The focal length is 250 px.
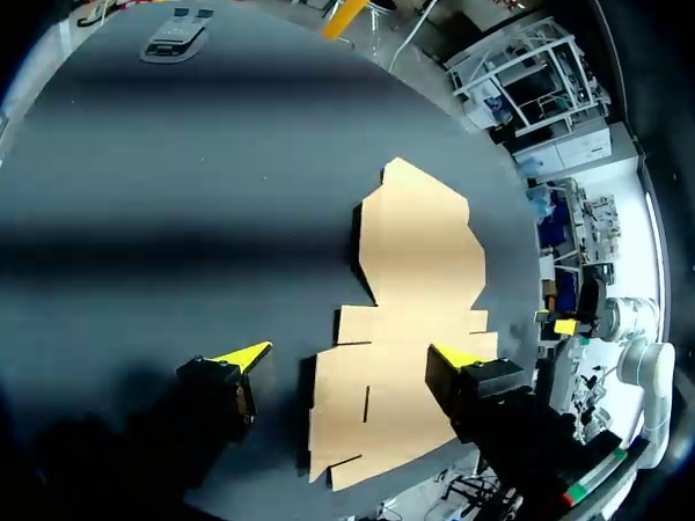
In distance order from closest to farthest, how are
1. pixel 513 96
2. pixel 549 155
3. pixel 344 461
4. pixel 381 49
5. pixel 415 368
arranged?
pixel 344 461 → pixel 415 368 → pixel 381 49 → pixel 513 96 → pixel 549 155

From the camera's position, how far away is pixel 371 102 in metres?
0.287

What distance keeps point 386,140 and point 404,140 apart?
0.040m

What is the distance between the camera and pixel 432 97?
6.216ft

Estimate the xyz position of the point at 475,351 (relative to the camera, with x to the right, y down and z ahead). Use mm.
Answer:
(207, 149, 340)

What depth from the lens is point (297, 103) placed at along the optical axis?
0.225 meters

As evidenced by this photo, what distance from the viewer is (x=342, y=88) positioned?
26.3cm

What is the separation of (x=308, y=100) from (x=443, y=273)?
0.275 meters

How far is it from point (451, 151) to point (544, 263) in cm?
386.0

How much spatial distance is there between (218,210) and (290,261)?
0.075m

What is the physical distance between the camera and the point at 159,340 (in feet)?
0.448

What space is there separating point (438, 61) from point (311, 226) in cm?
349.1

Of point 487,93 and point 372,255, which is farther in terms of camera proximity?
point 487,93

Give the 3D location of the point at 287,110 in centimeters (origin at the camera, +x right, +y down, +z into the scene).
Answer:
(-6.4, -15.8, 21.8)

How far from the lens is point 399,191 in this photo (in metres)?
0.281

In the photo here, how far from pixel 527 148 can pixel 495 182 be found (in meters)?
3.697

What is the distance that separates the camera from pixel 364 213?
23.8cm

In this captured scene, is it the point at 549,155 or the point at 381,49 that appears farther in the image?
the point at 549,155

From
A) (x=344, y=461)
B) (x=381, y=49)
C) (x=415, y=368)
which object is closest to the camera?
(x=344, y=461)

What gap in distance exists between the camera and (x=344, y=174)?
246 mm

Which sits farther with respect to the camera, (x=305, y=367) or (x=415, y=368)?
(x=415, y=368)

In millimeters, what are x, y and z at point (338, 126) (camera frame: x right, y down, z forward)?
(-11, -153, 251)

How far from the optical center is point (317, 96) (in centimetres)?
24.1
